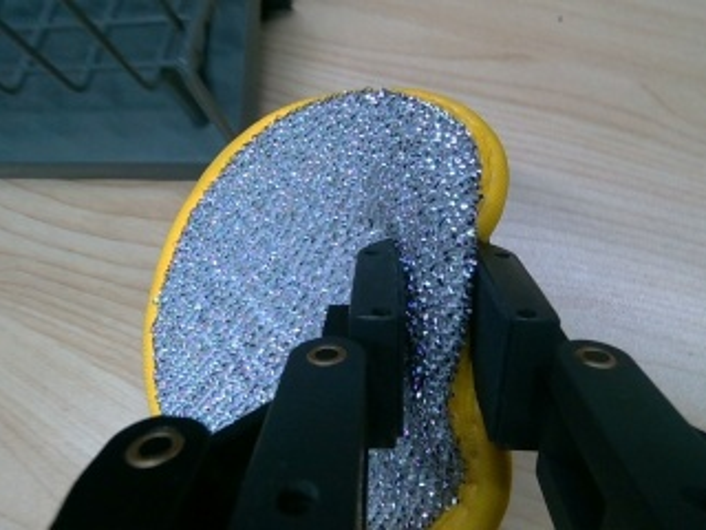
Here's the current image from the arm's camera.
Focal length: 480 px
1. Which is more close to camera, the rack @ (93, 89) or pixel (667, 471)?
pixel (667, 471)
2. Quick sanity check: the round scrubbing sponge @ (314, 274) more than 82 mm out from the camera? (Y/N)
Y.
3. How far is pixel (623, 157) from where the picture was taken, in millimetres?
166
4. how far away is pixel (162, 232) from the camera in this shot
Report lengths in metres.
0.197
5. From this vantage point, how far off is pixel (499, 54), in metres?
0.192
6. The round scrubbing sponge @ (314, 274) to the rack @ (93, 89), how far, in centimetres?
15.2
